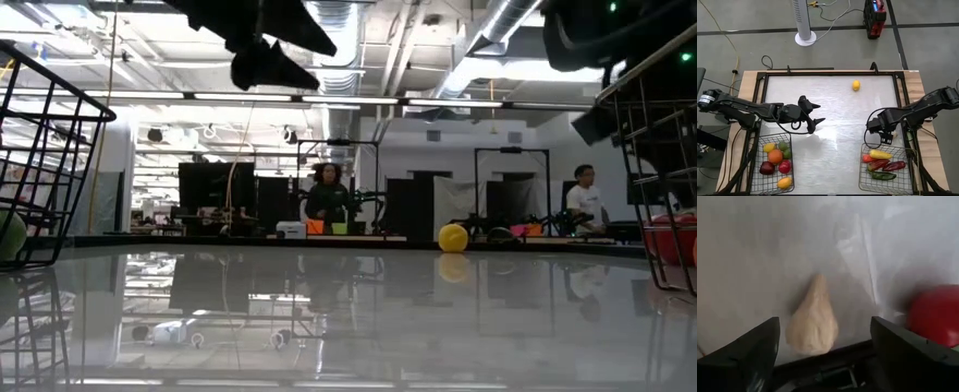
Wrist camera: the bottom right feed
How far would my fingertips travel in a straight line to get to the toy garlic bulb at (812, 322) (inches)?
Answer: That's about 1.4 inches.
